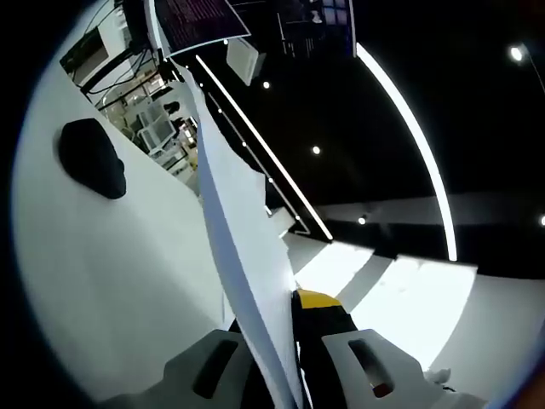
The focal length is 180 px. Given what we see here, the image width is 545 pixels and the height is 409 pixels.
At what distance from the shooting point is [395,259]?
2978 mm

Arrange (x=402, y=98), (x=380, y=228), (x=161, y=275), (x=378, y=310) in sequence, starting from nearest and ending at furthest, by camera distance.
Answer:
(x=161, y=275)
(x=402, y=98)
(x=378, y=310)
(x=380, y=228)

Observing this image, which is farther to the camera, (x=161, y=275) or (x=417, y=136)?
(x=417, y=136)

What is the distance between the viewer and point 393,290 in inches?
93.79

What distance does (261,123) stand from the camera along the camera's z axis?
3.889 meters

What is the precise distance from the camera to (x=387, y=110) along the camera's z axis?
167.6 cm

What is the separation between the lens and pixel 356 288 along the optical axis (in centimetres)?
296.6

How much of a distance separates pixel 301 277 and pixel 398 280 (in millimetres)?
2438

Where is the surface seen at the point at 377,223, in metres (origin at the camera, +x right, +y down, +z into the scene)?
(1.682, 0.345, 3.081)

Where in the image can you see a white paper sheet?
(240, 229)

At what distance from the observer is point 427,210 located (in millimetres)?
1999

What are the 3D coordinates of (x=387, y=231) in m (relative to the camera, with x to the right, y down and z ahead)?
(1.849, 0.487, 2.985)

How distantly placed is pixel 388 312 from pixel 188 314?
9.731 feet

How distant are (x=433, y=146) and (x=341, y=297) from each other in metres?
2.907

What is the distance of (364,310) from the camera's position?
2.397 metres

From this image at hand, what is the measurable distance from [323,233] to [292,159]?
94.22 inches

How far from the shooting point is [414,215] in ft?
7.407

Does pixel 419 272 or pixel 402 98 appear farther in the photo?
pixel 419 272
